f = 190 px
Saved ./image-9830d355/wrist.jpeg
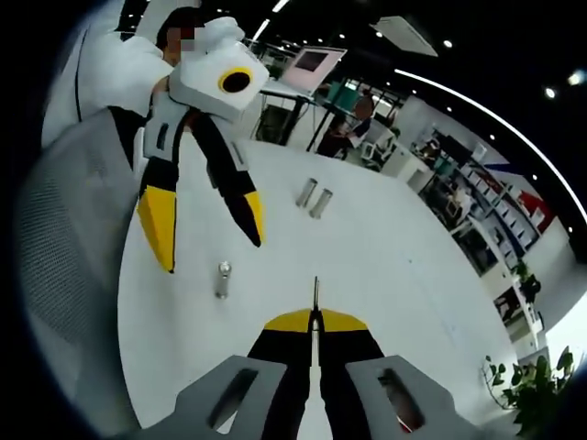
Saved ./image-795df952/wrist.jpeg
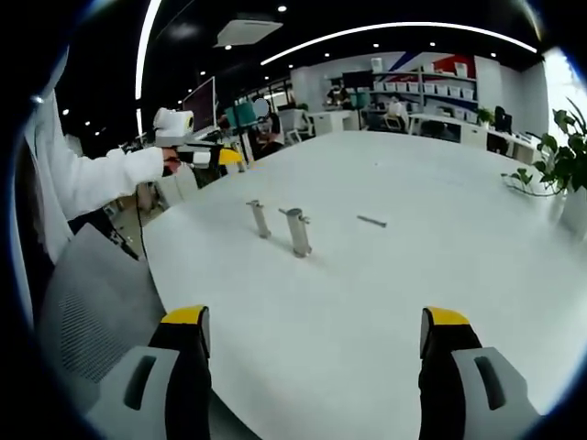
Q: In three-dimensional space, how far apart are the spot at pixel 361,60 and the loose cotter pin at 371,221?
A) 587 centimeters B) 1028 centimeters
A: A
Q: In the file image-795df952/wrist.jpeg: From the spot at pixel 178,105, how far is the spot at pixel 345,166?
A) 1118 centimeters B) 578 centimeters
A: B
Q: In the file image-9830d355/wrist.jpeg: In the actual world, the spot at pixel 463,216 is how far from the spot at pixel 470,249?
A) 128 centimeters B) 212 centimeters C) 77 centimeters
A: C
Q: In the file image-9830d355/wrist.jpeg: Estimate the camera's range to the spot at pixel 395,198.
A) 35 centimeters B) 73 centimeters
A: B
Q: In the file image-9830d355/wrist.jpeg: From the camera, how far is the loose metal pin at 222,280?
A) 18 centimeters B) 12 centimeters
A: A
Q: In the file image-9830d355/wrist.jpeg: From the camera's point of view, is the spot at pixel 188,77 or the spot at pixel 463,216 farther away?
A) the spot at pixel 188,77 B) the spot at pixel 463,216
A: B
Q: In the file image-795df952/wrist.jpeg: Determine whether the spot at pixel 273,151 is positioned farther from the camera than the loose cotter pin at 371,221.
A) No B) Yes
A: B
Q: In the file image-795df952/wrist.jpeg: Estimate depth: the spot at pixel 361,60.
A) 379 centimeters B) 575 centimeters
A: A
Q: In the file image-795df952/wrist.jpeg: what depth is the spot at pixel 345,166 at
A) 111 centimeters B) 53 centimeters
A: B
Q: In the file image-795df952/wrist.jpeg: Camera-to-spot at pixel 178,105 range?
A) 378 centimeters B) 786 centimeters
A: A
